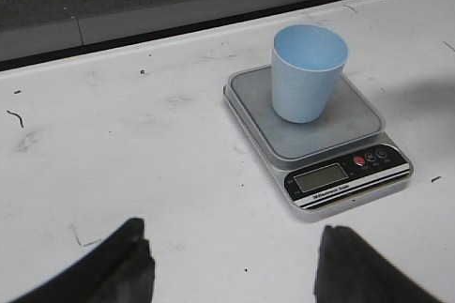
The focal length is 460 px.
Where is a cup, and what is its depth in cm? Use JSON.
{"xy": [307, 73], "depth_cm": 42.7}
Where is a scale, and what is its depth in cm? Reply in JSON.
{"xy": [319, 135], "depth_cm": 48.7}
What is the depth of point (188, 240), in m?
0.435
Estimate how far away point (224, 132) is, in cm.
53.2
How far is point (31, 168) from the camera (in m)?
0.477
